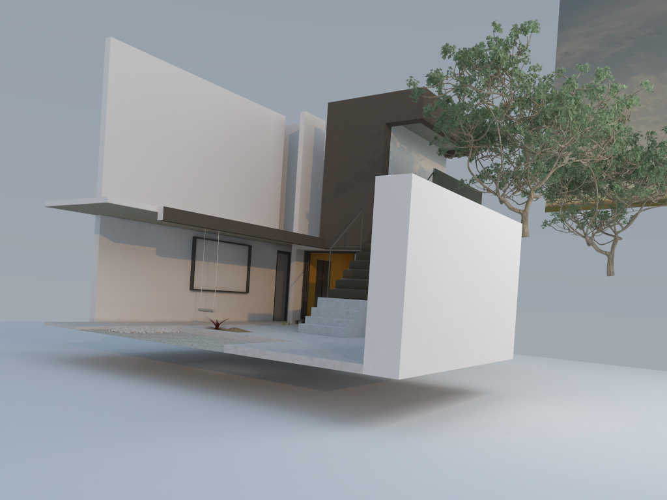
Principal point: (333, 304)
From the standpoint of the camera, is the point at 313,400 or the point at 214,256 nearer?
the point at 313,400

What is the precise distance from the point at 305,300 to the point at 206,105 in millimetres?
5699

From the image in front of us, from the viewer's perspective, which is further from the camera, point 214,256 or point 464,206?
point 214,256

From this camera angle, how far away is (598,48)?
2246 centimetres

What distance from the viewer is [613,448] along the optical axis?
6.61 m

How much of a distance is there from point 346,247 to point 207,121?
4.55 meters

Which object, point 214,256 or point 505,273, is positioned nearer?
point 505,273

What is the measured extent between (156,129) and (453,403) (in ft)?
28.8

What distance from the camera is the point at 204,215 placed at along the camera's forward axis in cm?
1144

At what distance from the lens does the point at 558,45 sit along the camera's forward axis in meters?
23.5

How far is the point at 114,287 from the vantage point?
12104mm

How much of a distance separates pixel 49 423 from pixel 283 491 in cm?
310

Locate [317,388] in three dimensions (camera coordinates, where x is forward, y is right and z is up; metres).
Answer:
(9.43, -0.26, -1.39)

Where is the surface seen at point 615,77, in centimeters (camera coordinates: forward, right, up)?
(2194, 1077, 867)

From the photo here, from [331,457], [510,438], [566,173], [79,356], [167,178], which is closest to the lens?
[331,457]

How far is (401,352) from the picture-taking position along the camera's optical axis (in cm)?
659

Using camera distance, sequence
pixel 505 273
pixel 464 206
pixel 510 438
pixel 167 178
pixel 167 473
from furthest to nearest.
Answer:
pixel 167 178 → pixel 505 273 → pixel 464 206 → pixel 510 438 → pixel 167 473

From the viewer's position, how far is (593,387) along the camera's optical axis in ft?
38.9

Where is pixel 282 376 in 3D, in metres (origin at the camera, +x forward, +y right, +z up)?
(10.55, -0.94, -1.33)

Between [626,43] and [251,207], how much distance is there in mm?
16416

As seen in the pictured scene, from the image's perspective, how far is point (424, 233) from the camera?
22.6 feet

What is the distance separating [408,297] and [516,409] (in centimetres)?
331

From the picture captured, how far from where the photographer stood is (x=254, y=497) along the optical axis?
14.2ft
